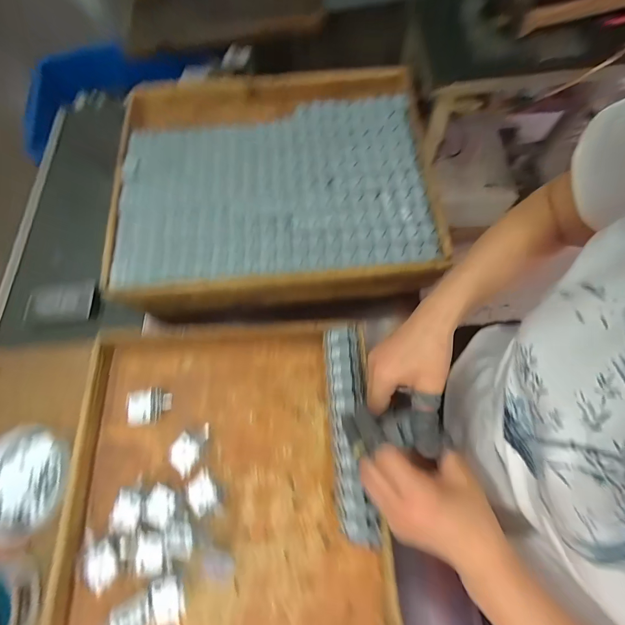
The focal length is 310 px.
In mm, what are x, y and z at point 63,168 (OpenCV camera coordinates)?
(-502, -291, 622)

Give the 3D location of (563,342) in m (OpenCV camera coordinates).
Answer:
(0.180, 0.022, 0.221)

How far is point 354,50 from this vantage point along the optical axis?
0.830m

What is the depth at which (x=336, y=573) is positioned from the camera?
39.0 cm

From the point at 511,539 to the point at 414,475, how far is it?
143 millimetres

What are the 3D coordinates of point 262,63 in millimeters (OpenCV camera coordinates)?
(-138, -693, 856)

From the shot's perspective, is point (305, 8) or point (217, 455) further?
point (305, 8)

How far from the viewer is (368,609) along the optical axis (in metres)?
0.381

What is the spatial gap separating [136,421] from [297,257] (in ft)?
1.023

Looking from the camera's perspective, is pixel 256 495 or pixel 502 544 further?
pixel 256 495

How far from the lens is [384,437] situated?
28.1cm

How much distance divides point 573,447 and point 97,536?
1.627 feet

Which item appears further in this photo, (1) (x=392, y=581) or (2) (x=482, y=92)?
(2) (x=482, y=92)

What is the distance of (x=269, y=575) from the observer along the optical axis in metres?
0.383

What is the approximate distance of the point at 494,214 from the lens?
113.4cm

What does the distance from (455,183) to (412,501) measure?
1.186 metres

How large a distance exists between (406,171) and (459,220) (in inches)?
31.95

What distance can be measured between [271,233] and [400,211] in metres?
0.197

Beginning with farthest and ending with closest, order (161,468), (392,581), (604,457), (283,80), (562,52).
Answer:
(562,52), (283,80), (161,468), (392,581), (604,457)

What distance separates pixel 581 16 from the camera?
0.596m

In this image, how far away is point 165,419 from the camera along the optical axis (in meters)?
0.445

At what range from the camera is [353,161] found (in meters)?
0.485

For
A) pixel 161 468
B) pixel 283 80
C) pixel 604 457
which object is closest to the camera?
pixel 604 457
